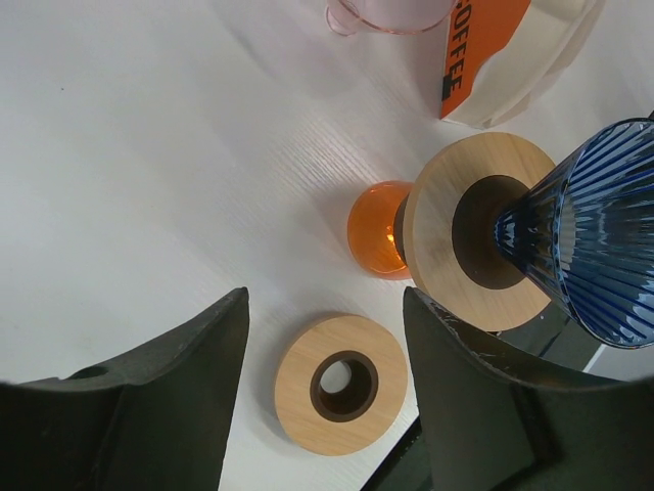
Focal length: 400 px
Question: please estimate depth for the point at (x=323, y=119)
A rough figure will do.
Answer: Depth: 348 mm.

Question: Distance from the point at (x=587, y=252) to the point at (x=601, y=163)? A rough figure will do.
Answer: roughly 56 mm

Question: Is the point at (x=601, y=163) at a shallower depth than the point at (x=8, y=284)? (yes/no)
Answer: Yes

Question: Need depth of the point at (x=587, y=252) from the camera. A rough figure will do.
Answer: Depth: 218 mm.

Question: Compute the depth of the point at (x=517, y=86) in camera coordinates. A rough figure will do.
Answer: Its depth is about 338 mm.

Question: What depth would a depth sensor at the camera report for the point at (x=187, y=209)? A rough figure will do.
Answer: 315 mm, roughly.

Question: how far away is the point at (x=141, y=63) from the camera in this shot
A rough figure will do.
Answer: Close to 301 mm.

